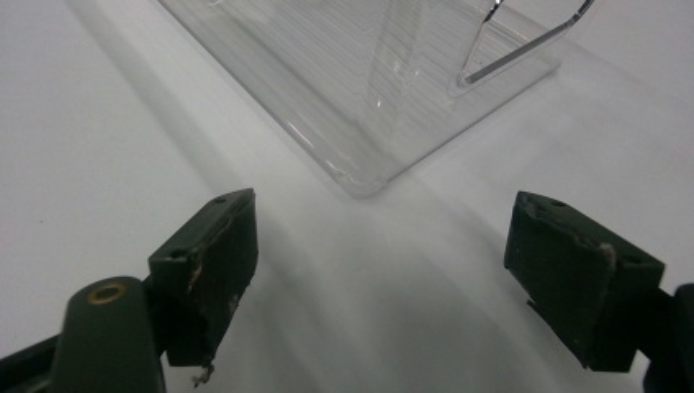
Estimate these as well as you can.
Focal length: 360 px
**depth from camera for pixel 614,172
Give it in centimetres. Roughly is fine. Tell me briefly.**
The z-distance from the camera to pixel 614,172 is 15 centimetres.

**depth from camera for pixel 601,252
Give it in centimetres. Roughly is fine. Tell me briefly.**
The z-distance from the camera to pixel 601,252 is 7 centimetres.

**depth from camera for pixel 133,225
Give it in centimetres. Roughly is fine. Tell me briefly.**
The z-distance from the camera to pixel 133,225 is 11 centimetres.

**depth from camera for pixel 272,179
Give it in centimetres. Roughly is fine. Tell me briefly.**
The z-distance from the camera to pixel 272,179 is 13 centimetres.

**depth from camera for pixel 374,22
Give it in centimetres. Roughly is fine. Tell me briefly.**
The z-distance from the camera to pixel 374,22 is 20 centimetres.

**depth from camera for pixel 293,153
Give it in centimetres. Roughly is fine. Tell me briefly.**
The z-distance from the camera to pixel 293,153 is 14 centimetres.

